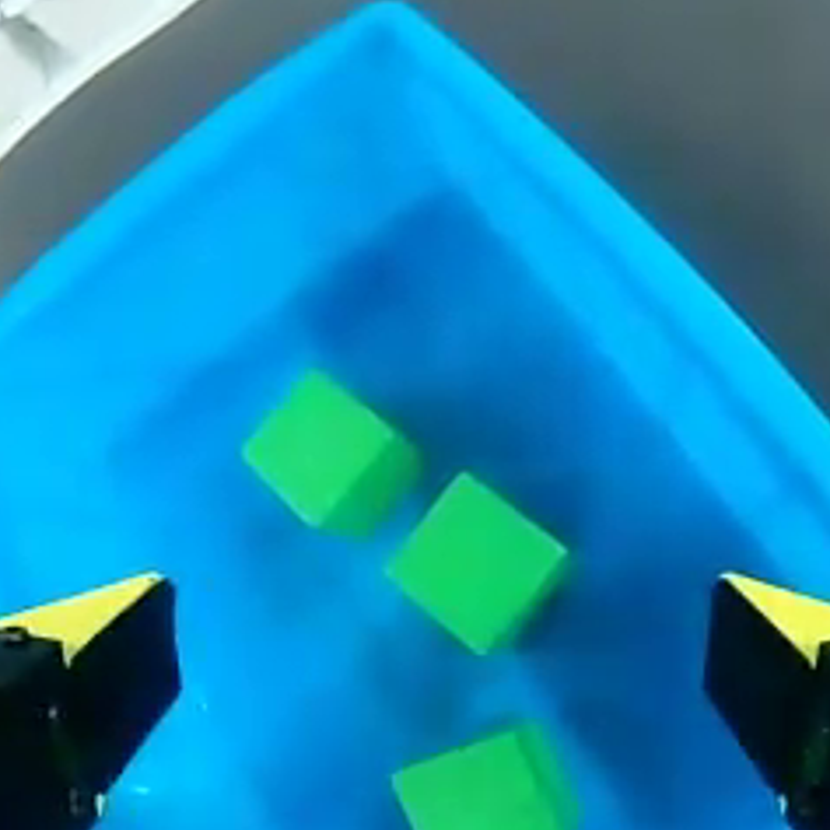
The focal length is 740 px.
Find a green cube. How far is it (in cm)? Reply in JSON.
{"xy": [481, 565], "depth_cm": 15.2}
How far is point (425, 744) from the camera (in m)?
0.168
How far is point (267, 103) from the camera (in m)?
0.173
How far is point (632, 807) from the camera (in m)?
0.150
